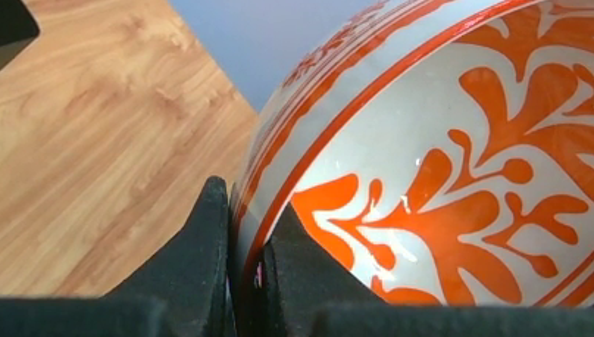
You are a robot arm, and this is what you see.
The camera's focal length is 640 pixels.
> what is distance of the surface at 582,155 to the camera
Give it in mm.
164 millimeters or so.
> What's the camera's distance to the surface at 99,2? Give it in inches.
24.6 inches.
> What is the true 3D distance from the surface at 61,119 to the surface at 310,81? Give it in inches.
Close to 16.5 inches.
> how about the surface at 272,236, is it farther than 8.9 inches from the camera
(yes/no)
No
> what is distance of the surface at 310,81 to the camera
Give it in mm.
The surface at 310,81 sits about 113 millimeters away.
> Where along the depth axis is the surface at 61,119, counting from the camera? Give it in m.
0.486 meters, roughly.
